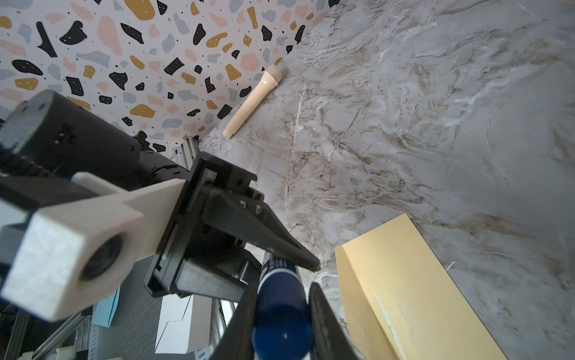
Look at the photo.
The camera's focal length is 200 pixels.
Input: Tell me the distance between the camera and the surface at (80, 171). In cm, please. Tell me briefly.
Output: It's roughly 13.6 cm from the lens.
Input: Can you measure the surface at (80, 171) to the surface at (153, 281)? In cm, please. Tell me briefly.
Output: That's roughly 8.6 cm.
Input: Which one's further back, the surface at (243, 253) or the surface at (153, 281)? Tell me briefly.
Output: That would be the surface at (243, 253).
Input: Guess how far the surface at (452, 247) is from the lens. In cm, please. Tell me briefly.
Output: Its depth is about 27.4 cm.
Input: Is it the case that the surface at (295, 291) is closer to the camera than the surface at (72, 125)?
Output: yes
